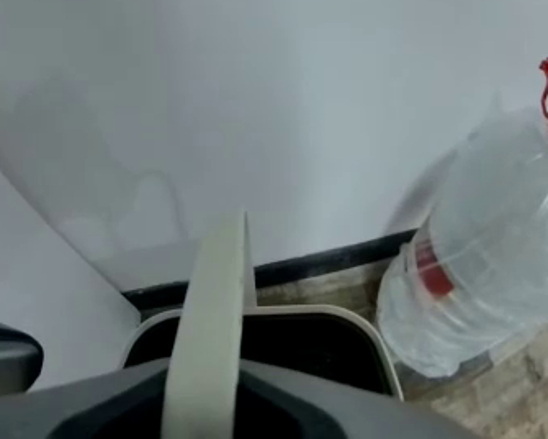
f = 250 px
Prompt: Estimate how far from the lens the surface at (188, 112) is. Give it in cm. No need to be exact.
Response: About 25 centimetres.

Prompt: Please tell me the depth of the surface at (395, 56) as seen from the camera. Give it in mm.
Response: About 272 millimetres.

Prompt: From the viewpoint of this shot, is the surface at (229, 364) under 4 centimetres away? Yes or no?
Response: No.

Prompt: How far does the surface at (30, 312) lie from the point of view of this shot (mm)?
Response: About 195 millimetres.

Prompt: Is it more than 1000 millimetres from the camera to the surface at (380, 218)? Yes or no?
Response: No.

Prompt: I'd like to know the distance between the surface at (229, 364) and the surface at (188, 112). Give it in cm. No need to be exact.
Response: About 25 centimetres.

